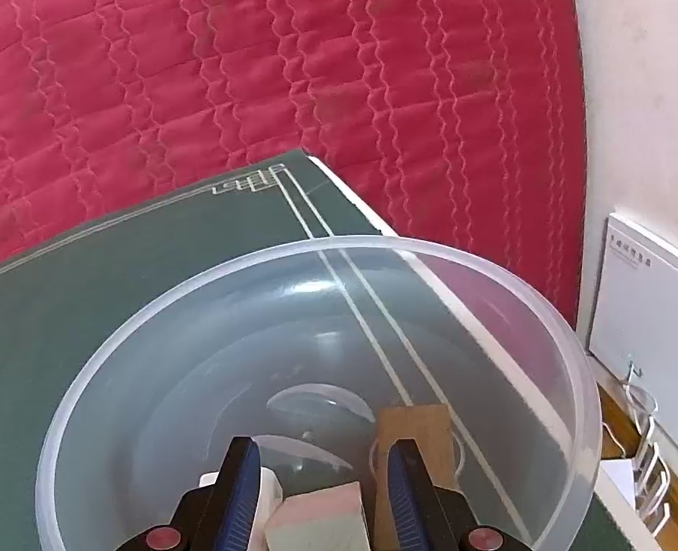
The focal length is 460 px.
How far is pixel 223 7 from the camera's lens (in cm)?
48.3

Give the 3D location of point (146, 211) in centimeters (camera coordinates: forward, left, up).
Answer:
(48.7, 21.4, 7.6)

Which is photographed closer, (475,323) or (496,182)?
(475,323)

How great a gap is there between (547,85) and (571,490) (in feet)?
2.282

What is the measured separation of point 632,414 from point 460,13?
0.784 metres

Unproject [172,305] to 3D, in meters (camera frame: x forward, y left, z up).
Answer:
(0.237, 0.089, -0.015)

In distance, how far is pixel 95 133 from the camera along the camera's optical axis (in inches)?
19.80

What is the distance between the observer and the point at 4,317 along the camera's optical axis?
352 millimetres

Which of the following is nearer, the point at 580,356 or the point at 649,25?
the point at 580,356

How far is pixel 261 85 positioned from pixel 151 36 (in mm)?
153

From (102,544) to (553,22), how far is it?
2.636 ft

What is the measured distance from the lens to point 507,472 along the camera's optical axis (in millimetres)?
155

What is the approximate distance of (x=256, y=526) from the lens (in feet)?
0.429

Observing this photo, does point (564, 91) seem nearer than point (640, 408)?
Yes

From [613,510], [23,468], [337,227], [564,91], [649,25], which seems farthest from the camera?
[564,91]

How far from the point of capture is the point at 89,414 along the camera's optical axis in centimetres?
18.3

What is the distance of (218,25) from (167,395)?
18.14 inches

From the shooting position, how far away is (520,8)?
574 mm

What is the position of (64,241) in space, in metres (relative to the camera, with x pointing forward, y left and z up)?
(0.477, 0.322, 0.048)

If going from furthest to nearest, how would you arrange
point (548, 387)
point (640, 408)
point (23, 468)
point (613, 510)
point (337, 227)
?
point (640, 408) > point (337, 227) > point (23, 468) > point (548, 387) > point (613, 510)

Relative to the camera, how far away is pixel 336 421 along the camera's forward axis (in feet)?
0.627

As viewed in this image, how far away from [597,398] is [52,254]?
0.522 m

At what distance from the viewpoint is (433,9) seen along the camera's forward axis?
549 mm
